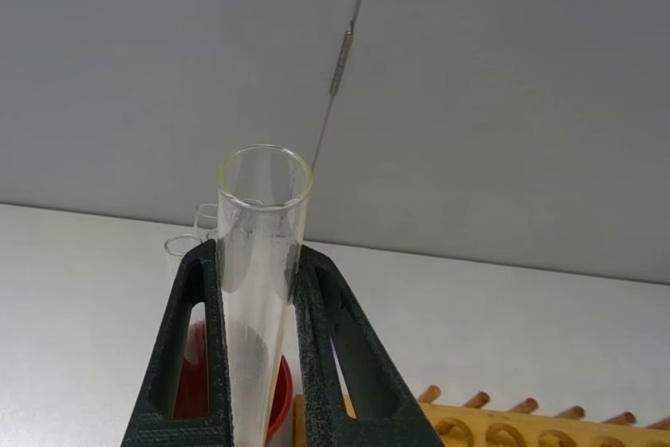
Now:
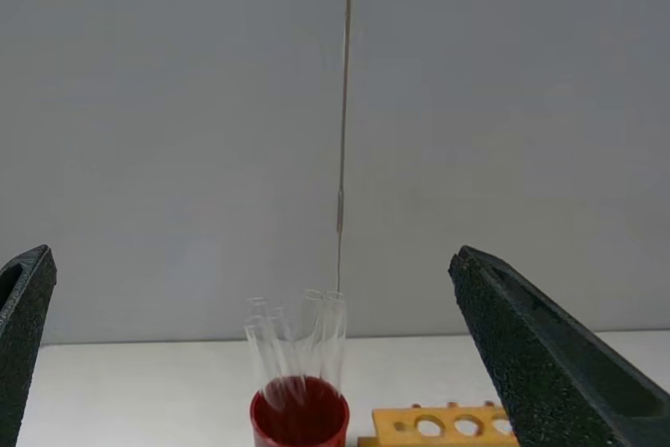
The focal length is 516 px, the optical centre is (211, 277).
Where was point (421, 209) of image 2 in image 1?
[463, 85]
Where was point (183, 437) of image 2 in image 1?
[66, 359]
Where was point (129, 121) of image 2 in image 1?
out of view
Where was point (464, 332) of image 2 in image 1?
[457, 256]
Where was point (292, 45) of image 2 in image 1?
out of view
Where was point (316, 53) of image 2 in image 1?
out of view
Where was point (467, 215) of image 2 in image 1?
[526, 106]
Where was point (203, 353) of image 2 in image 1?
[115, 235]
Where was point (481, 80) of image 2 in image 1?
out of view
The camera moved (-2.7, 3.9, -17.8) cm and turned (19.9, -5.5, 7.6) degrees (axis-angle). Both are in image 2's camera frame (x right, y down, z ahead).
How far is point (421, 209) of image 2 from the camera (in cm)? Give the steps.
In image 1: (463, 85)
Lens distortion: small
Corrected for the turn = (463, 85) rotated by (-19.9, 5.5, -7.6) degrees = (490, 234)
Disparity in x = 490 − 421 = 69 px
Pixels from centre = 490 − 211 = 279 px
Depth = (focal length × move right − pixels from centre × move ahead) / disparity = (516 × (-2.7) − 279 × (-17.8)) / 69 = (-1393.2 − (-4966.2)) / 69 = 3573 / 69 = 51.8 cm
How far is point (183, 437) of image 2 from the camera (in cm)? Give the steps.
In image 1: (66, 359)
Lens distortion: small
Corrected for the turn = (66, 359) rotated by (-19.9, 5.5, -7.6) degrees = (129, 576)
Disparity in y = 576 − 437 = 139 px
Pixels from centre = 576 − 277 = 299 px
Depth = (focal length × move down − pixels from centre × move ahead) / disparity = (516 × 3.9 − 299 × (-17.8)) / 139 = (2012.4 − (-5322.2)) / 139 = 7334.6 / 139 = 52.8 cm
